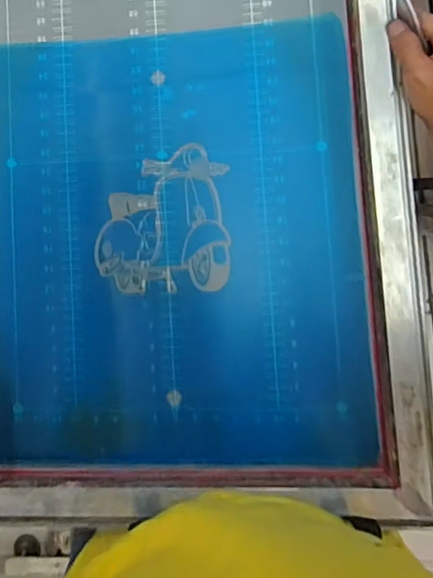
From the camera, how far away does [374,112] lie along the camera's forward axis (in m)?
0.48

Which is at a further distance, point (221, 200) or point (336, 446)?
point (336, 446)

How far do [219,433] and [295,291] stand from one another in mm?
157

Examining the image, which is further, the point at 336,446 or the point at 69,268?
the point at 336,446

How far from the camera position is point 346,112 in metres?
0.51

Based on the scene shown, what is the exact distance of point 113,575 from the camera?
413 millimetres

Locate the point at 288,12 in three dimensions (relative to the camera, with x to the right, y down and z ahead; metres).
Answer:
(0.075, -0.285, 0.478)

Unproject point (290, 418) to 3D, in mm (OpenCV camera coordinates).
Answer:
(62, 110, 558)

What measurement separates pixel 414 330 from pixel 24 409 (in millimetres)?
384

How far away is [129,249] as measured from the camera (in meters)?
0.51

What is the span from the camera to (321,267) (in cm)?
53.3

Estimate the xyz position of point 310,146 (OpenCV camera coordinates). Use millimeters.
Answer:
(92, -149, 508)

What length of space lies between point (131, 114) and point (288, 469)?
0.38 m

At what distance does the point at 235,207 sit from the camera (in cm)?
51.3

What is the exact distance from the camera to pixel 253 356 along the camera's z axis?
543mm

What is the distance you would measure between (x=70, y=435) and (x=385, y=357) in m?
0.31

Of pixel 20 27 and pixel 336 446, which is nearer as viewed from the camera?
pixel 20 27

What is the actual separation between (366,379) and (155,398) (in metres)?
0.20

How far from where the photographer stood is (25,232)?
49.6 centimetres

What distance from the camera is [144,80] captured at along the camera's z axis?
477 mm

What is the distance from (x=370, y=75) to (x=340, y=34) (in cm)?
5.8
